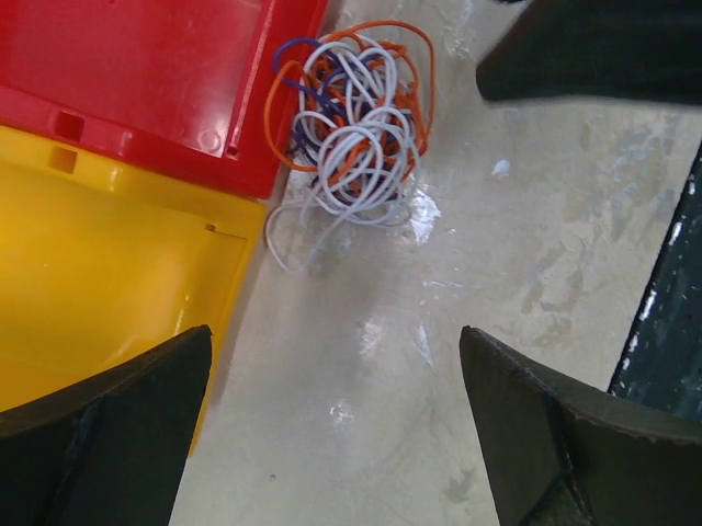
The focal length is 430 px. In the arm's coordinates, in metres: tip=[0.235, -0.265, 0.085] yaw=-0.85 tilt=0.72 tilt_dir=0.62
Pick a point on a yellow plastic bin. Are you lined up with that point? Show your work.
Yellow plastic bin: pixel (123, 256)
Spot straight below the gripper: (327, 296)
Error right in the image ≈ -0.096 m
Error up in the image ≈ 0.021 m
Image right, in the arm's axes = (cos(yaw), sin(yaw)) = (cos(-0.85), sin(-0.85)) = (0.660, -0.751)
Image up, in the arm's axes = (-sin(yaw), cos(yaw)) = (0.751, 0.660)
Move = error right × image right + error up × image up = -0.096 × (0.660, -0.751) + 0.021 × (0.751, 0.660) = (-0.048, 0.086) m
New position = tip + move = (0.235, -0.265) + (-0.048, 0.086) = (0.187, -0.179) m
Distance to move = √((-0.048)² + 0.086²) = 0.098 m
Lined up (within 0.02 m)? 0.098 ≥ 0.02, so no
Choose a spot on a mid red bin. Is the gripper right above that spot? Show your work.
Mid red bin: pixel (157, 87)
Spot straight below the gripper: (327, 296)
Error right in the image ≈ -0.076 m
Error up in the image ≈ 0.099 m
Image right, in the arm's axes = (cos(yaw), sin(yaw)) = (cos(-0.85), sin(-0.85)) = (0.660, -0.751)
Image up, in the arm's axes = (-sin(yaw), cos(yaw)) = (0.751, 0.660)
Move = error right × image right + error up × image up = -0.076 × (0.660, -0.751) + 0.099 × (0.751, 0.660) = (0.024, 0.122) m
New position = tip + move = (0.235, -0.265) + (0.024, 0.122) = (0.259, -0.143) m
Distance to move = √(0.024² + 0.122²) = 0.124 m
Lined up (within 0.02 m)? 0.124 ≥ 0.02, so no
